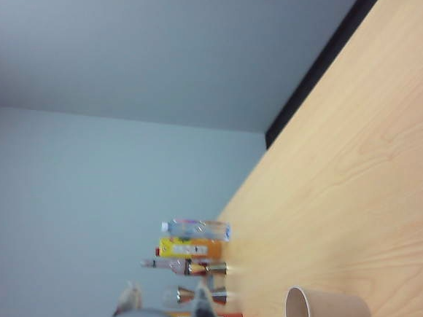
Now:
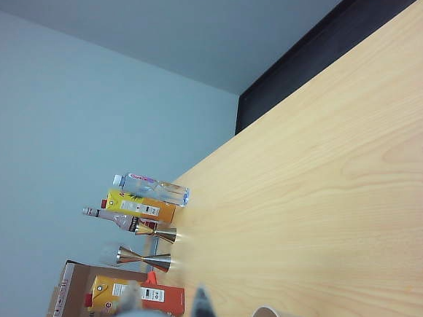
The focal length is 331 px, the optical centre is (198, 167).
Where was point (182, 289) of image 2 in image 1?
[241, 314]
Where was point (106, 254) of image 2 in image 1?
[169, 298]
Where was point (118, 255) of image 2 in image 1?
[178, 296]
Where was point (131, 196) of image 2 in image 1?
[180, 240]
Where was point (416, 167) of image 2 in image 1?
[380, 152]
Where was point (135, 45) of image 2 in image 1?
[160, 111]
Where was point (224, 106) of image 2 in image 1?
[252, 145]
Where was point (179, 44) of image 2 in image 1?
[198, 101]
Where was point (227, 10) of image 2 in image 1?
[233, 63]
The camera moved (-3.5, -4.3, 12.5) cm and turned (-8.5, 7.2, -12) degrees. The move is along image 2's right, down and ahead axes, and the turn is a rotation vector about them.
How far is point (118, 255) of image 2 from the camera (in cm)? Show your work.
Same point in image 1: (178, 296)
Lens distortion: small
Corrected for the turn = (178, 296) rotated by (8.5, -7.2, 12) degrees = (117, 233)
Disparity in y = 233 - 255 = -22 px
Pixels from centre = 233 - 167 = 66 px
Depth = (focal length * move down - pixels from centre * move ahead) / disparity = (331 * (-4.3) - 66 * 12.5) / (-22) = (-1423.3 - 825) / (-22) = -2248.3 / (-22) = 102.2 cm
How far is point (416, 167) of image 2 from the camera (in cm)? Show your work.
Same point in image 1: (380, 152)
Lens distortion: small
Corrected for the turn = (380, 152) rotated by (8.5, -7.2, 12) degrees = (335, 137)
Disparity in x = 335 - 416 = -81 px
Pixels from centre = 335 - 198 = 137 px
Depth = (focal length * move right - pixels from centre * move ahead) / disparity = (331 * (-3.5) - 137 * 12.5) / (-81) = (-1158.5 - 1712.5) / (-81) = -2871 / (-81) = 35.4 cm
